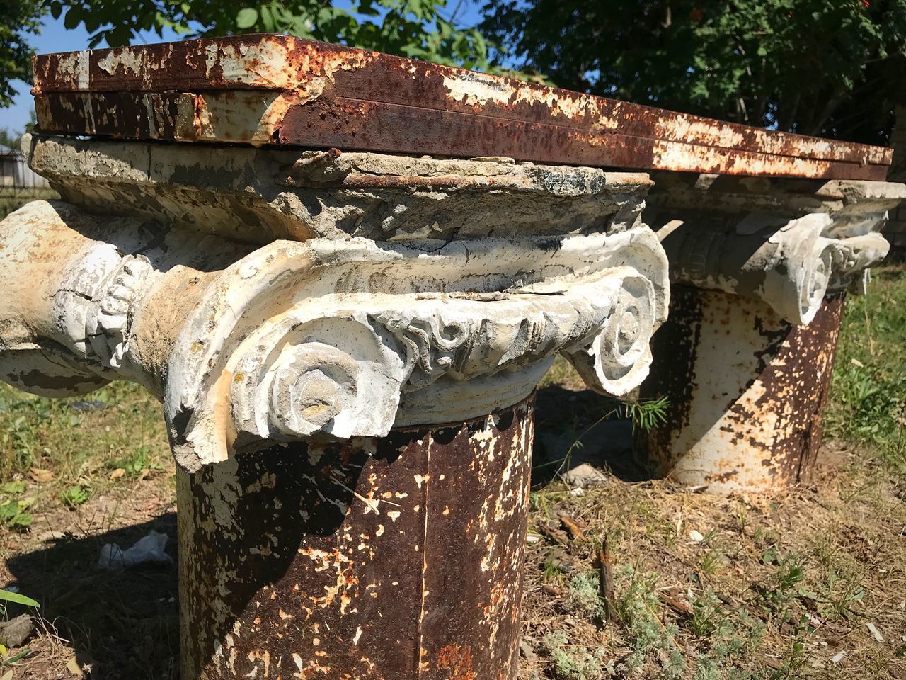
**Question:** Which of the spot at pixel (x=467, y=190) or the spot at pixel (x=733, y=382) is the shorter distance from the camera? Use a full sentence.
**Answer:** Out of the spot at pixel (x=467, y=190) and the spot at pixel (x=733, y=382), closest to the camera is the spot at pixel (x=467, y=190).

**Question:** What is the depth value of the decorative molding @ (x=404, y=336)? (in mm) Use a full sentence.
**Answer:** The decorative molding @ (x=404, y=336) is at a depth of 949 mm.

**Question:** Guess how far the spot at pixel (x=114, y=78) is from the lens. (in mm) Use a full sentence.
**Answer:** The camera sees the spot at pixel (x=114, y=78) at a depth of 938 mm.

